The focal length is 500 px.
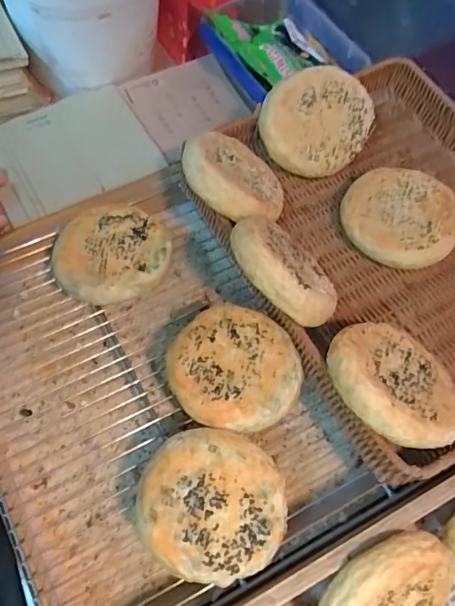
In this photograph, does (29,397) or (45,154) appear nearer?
(29,397)

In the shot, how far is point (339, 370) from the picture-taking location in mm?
407

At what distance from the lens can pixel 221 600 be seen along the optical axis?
38.3 cm

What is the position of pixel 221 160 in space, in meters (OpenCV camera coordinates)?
(-0.008, -0.143, 0.512)

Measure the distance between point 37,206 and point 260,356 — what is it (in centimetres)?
32.8

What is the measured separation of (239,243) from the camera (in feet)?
1.419

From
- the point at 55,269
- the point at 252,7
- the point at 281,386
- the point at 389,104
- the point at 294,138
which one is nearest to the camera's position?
the point at 281,386

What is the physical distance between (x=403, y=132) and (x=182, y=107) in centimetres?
28.5

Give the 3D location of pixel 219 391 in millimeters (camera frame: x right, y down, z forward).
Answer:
(-7, 77, 428)

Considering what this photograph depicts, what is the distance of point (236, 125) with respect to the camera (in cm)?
56.1

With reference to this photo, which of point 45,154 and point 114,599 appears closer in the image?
point 114,599

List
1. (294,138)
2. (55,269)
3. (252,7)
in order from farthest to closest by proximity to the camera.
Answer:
(252,7), (294,138), (55,269)

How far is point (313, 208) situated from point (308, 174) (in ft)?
0.139

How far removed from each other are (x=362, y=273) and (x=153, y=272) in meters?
0.219

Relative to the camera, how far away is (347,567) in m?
0.364

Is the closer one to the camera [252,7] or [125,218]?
[125,218]

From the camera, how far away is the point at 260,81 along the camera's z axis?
677mm

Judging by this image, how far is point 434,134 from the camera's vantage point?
2.099ft

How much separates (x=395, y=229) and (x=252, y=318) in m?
0.177

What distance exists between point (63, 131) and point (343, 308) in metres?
0.452

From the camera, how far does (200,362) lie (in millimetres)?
441

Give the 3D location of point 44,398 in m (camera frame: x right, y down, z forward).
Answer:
(-0.190, 0.099, 0.494)

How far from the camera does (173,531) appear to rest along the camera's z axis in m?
0.367
